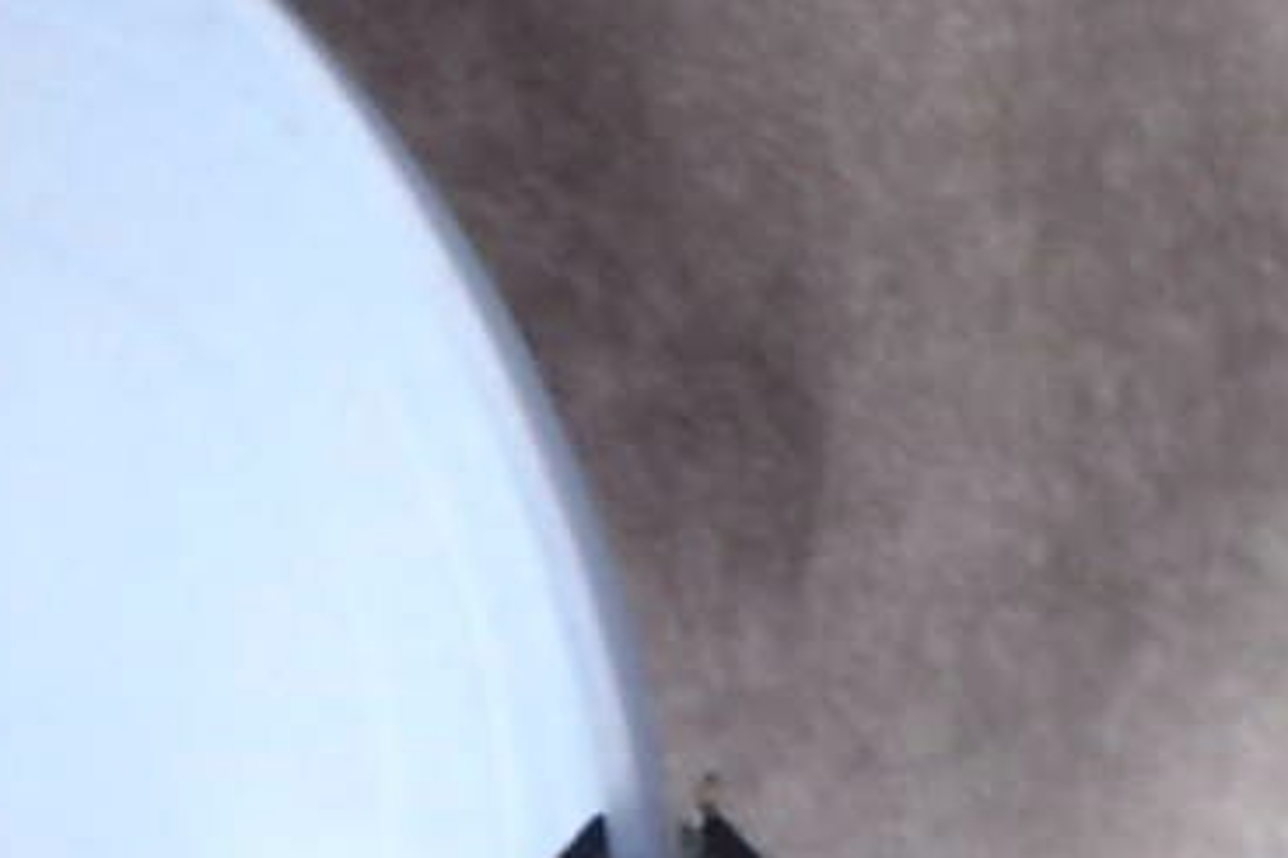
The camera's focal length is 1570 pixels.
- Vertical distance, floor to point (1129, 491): 0.0 centimetres
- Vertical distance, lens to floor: 20.5 centimetres
